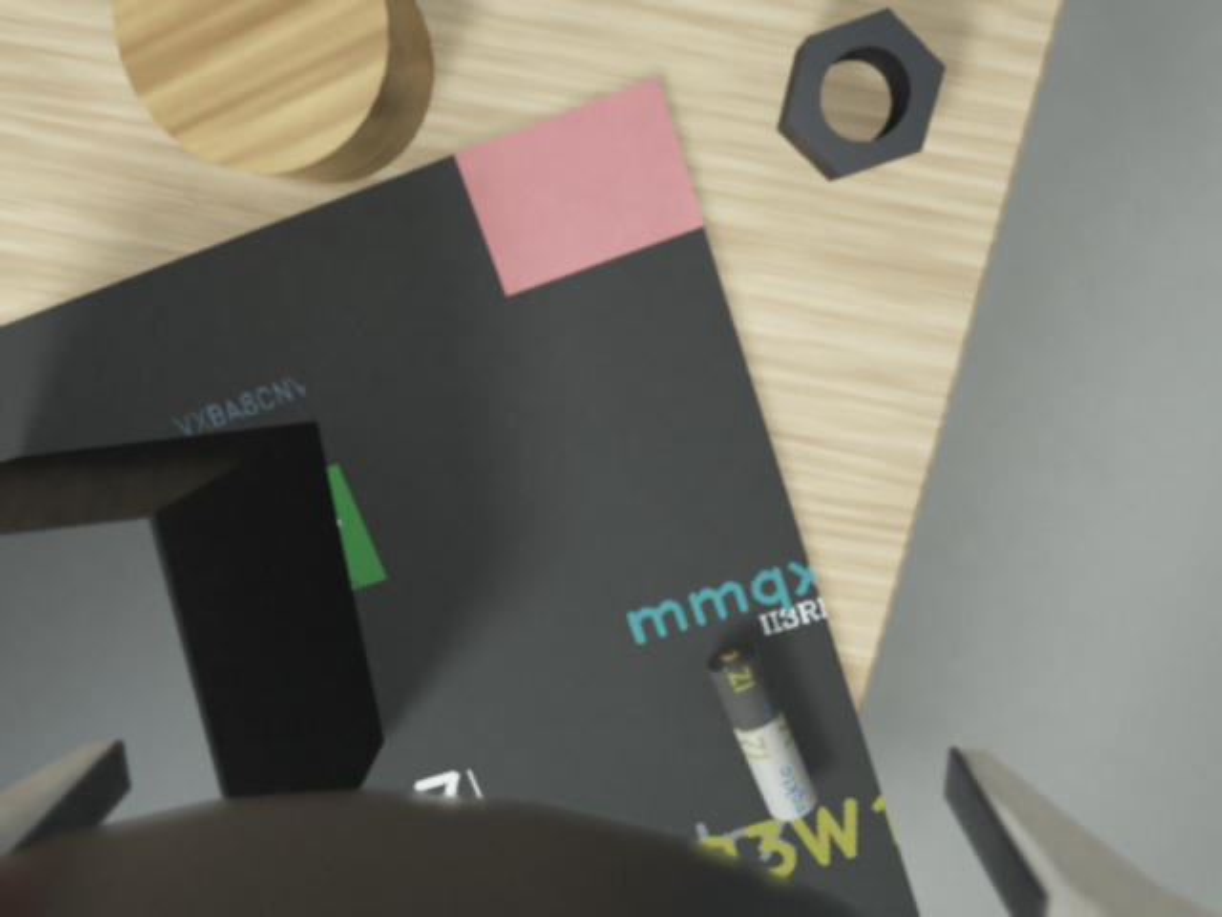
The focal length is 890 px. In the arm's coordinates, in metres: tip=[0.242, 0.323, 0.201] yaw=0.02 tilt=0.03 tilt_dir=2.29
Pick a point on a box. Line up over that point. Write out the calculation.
Box: at (184, 619)
Going straight down, the gripper lands at: (598, 457)
Gap right in the image ~ -0.073 m
Gap up in the image ~ -0.011 m
Image right, in the arm's axes = (cos(yaw), sin(yaw)) = (cos(0.02), sin(0.02)) = (1.000, 0.020)
Image up, in the arm's axes = (-sin(yaw), cos(yaw)) = (-0.020, 1.000)
Move = gap right * image right + gap up * image up = -0.073 * (1.000, 0.020) + (-0.011) * (-0.020, 1.000) = (-0.073, -0.012) m
New position = tip + move = (0.242, 0.323) + (-0.073, -0.012) = (0.169, 0.311) m
Distance to move = sqrt((-0.073)**2 + (-0.012)**2) = 0.074 m
Lined up before moving (within 0.02 m)? 0.074 >= 0.02, so no
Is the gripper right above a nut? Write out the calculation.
Nut: at (900, 75)
Going straight down, the gripper lands at: (598, 457)
Gap right in the image ~ 0.071 m
Gap up in the image ~ 0.094 m
Image right, in the arm's axes = (cos(yaw), sin(yaw)) = (cos(0.02), sin(0.02)) = (1.000, 0.020)
Image up, in the arm's axes = (-sin(yaw), cos(yaw)) = (-0.020, 1.000)
Move = gap right * image right + gap up * image up = 0.071 * (1.000, 0.020) + 0.094 * (-0.020, 1.000) = (0.069, 0.095) m
New position = tip + move = (0.242, 0.323) + (0.069, 0.095) = (0.311, 0.418) m
Distance to move = sqrt(0.069**2 + 0.095**2) = 0.117 m
Lined up (within 0.02 m)? 0.117 >= 0.02, so no
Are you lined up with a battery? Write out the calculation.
Battery: at (762, 730)
Going straight down, the gripper lands at: (598, 457)
Gap right in the image ~ 0.045 m
Gap up in the image ~ -0.073 m
Image right, in the arm's axes = (cos(yaw), sin(yaw)) = (cos(0.02), sin(0.02)) = (1.000, 0.020)
Image up, in the arm's axes = (-sin(yaw), cos(yaw)) = (-0.020, 1.000)
Move = gap right * image right + gap up * image up = 0.045 * (1.000, 0.020) + (-0.073) * (-0.020, 1.000) = (0.046, -0.072) m
New position = tip + move = (0.242, 0.323) + (0.046, -0.072) = (0.288, 0.251) m
Distance to move = sqrt(0.046**2 + (-0.072)**2) = 0.085 m
Lined up (within 0.02 m)? 0.085 >= 0.02, so no
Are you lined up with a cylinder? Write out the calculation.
Cylinder: at (281, 81)
Going straight down, the gripper lands at: (598, 457)
Gap right in the image ~ -0.063 m
Gap up in the image ~ 0.089 m
Image right, in the arm's axes = (cos(yaw), sin(yaw)) = (cos(0.02), sin(0.02)) = (1.000, 0.020)
Image up, in the arm's axes = (-sin(yaw), cos(yaw)) = (-0.020, 1.000)
Move = gap right * image right + gap up * image up = -0.063 * (1.000, 0.020) + 0.089 * (-0.020, 1.000) = (-0.065, 0.088) m
New position = tip + move = (0.242, 0.323) + (-0.065, 0.088) = (0.177, 0.411) m
Distance to move = sqrt((-0.065)**2 + 0.088**2) = 0.109 m
Lined up (within 0.02 m)? 0.109 >= 0.02, so no
